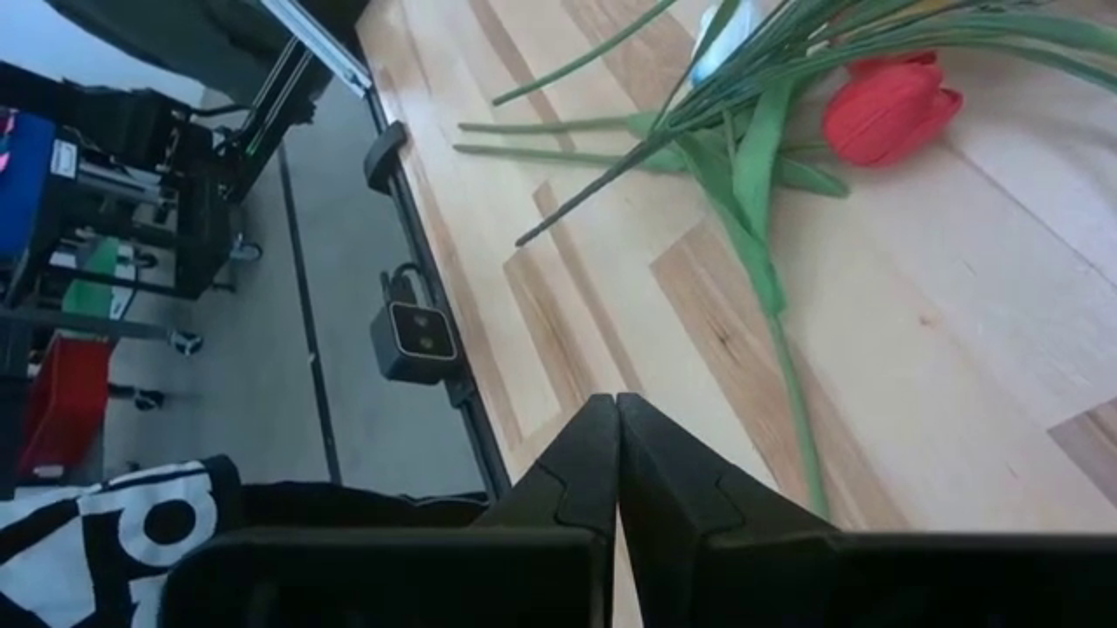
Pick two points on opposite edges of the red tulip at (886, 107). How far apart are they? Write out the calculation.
Physical span: about 4.2 cm
Edges: (859, 62), (914, 153)
Span in the image = sqrt((914 - 859)^2 + (153 - 62)^2) = 106 px
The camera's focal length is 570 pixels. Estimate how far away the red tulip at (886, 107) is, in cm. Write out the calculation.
Depth = focal length * physical span / span in the image = 570 * 4.2 / 106 = 22.6 cm
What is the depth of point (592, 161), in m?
0.344
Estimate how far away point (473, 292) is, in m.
0.396
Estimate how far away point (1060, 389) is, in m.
0.189
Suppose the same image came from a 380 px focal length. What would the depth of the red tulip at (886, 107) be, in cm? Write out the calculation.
Depth = focal length * physical span / span in the image = 380 * 4.2 / 106 = 15.1 cm
